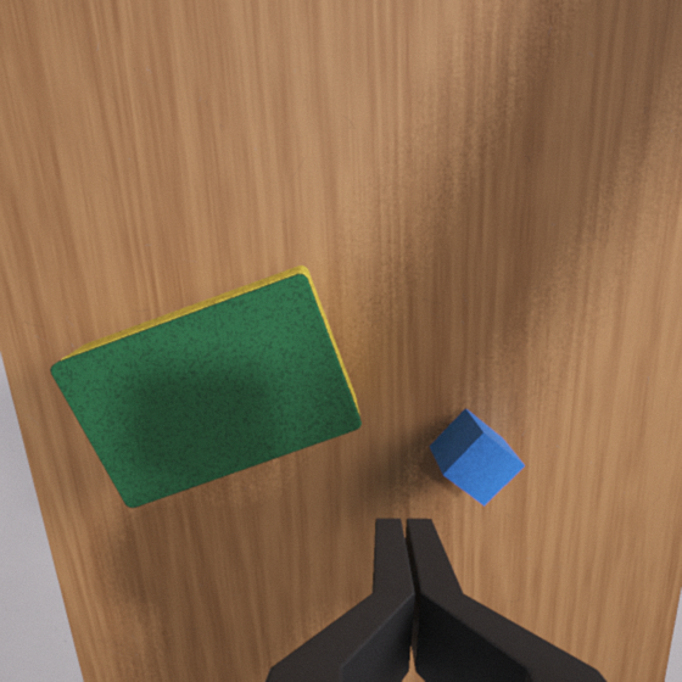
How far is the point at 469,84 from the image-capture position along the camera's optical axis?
0.197 meters

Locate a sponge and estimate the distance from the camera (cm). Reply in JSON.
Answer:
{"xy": [211, 389], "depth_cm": 19.5}

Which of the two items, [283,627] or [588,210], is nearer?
[588,210]

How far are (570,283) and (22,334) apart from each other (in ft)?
0.803

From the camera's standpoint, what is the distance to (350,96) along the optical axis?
19.6 cm

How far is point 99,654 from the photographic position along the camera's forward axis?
0.264m

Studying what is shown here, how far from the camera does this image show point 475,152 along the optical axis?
0.205 metres

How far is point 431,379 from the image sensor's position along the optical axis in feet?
0.760

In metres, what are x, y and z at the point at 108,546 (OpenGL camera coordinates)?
(-0.116, -0.103, -0.246)

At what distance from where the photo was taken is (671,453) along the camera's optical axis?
251 mm

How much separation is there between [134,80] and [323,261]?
101 mm

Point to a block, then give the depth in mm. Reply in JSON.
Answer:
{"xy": [475, 457], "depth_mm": 215}

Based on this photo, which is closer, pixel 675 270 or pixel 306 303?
pixel 306 303

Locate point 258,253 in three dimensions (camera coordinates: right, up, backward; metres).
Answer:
(-0.035, 0.037, -0.211)

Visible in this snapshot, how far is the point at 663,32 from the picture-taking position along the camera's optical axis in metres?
0.196

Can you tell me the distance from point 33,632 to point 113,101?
0.266 meters

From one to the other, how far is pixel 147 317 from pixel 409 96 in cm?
14.4

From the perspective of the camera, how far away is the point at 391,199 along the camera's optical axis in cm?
20.8

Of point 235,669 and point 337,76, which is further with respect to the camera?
point 235,669
